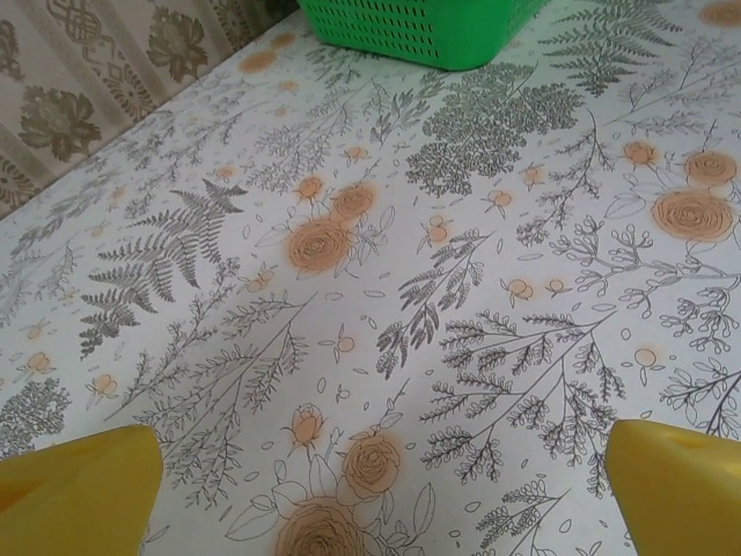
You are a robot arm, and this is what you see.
How far forward along the approach axis does the leaf-printed desk covering @ (382, 290) sit relative to the gripper's fingertips? A rough figure will do.
7 inches
How far would the fingers have to move in a straight line to touch the basket @ (456, 35)? A rough figure will do.
13 inches
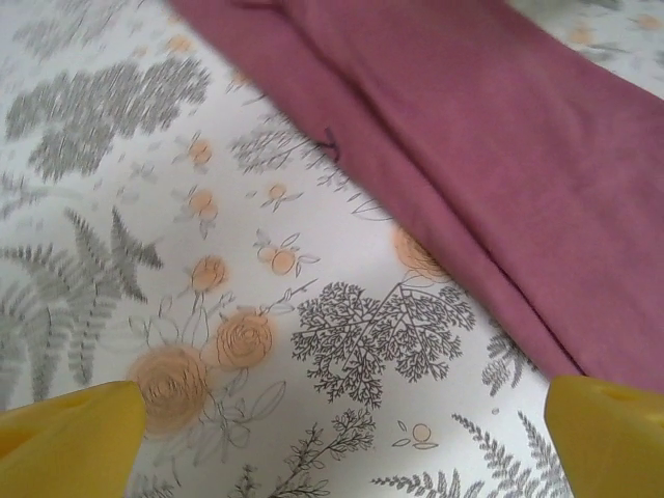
How far forward along the approach axis does the maroon cloth @ (508, 150) sit relative to the gripper's fingertips? A rough figure will do.
6 inches
